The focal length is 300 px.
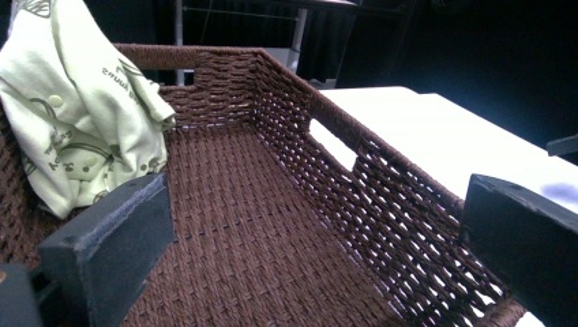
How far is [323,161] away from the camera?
12.44 inches

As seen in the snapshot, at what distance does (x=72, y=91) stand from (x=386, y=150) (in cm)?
25.2

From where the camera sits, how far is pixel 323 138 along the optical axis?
475 mm

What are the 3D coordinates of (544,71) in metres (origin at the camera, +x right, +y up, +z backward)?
(0.814, 0.290, -0.928)

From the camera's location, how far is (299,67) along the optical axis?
2.478m

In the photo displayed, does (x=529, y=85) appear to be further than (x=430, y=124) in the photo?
Yes

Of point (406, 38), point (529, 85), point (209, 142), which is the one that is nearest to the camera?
point (209, 142)

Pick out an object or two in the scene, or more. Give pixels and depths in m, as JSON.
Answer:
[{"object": "cloth", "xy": [75, 108], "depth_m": 0.234}, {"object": "basket wall", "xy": [381, 184], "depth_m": 0.250}]

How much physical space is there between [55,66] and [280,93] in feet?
0.742

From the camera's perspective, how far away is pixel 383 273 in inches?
10.28

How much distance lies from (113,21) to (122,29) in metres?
0.043

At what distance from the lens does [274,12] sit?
5.913 ft

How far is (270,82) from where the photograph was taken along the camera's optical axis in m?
0.390

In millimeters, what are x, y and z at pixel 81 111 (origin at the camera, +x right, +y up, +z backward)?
(-168, 42, -237)

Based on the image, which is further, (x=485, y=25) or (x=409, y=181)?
(x=485, y=25)

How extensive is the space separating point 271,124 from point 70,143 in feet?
0.748

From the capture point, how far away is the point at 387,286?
259 mm

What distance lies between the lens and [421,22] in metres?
1.370
